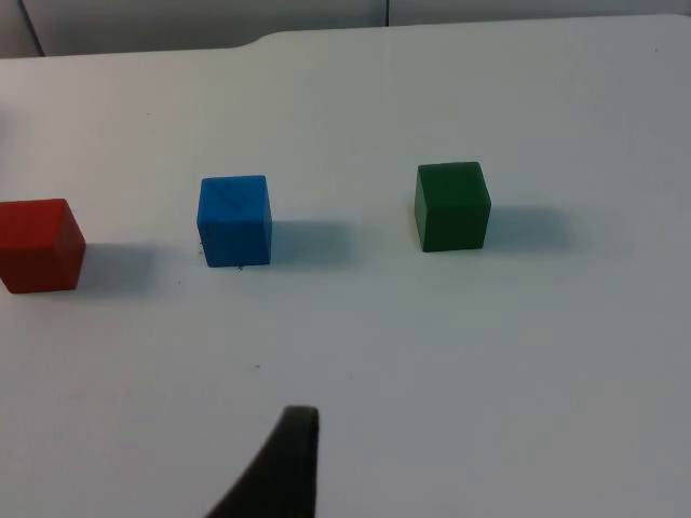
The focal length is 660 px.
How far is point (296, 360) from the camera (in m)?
0.458
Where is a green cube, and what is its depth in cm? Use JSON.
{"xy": [451, 196], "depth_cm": 49.4}
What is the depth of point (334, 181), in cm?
58.1
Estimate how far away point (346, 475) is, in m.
0.403
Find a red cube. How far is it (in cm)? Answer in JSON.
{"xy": [41, 240], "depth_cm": 47.0}
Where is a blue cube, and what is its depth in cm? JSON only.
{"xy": [233, 216], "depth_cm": 48.2}
